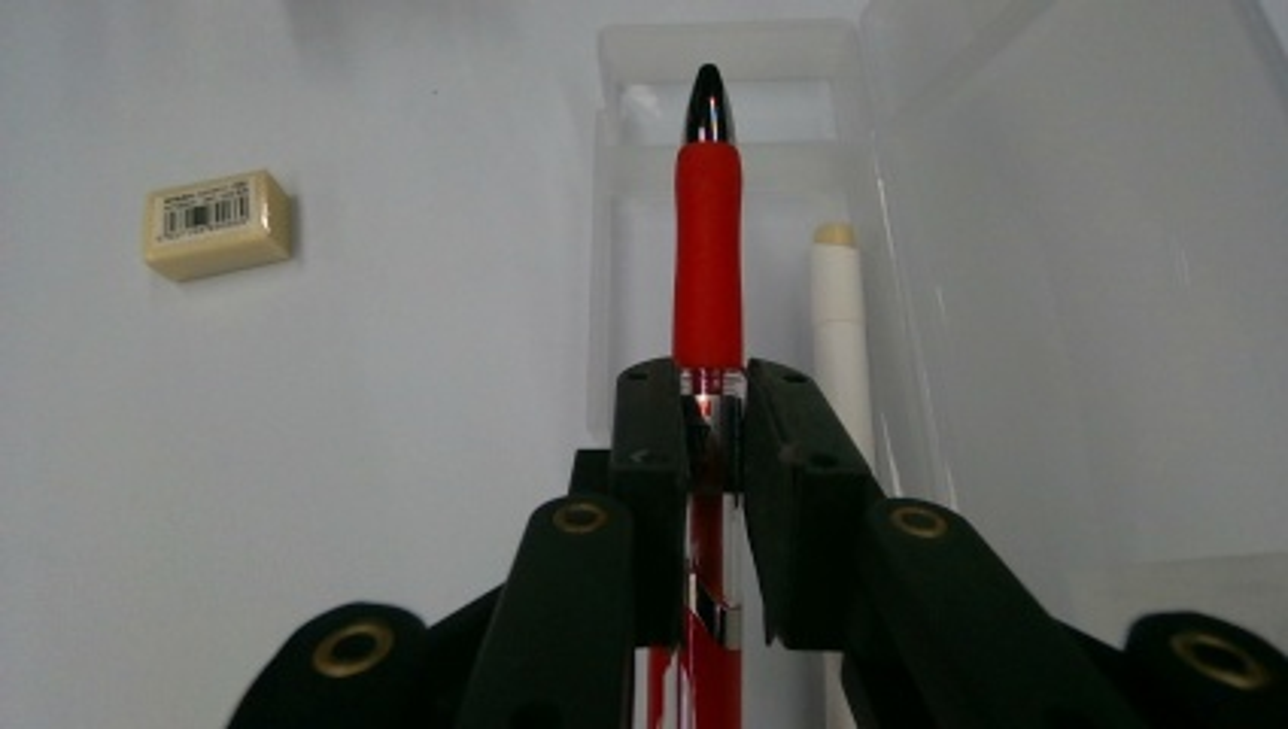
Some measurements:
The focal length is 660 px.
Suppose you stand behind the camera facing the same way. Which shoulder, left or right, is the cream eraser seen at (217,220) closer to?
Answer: left
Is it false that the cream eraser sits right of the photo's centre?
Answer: yes
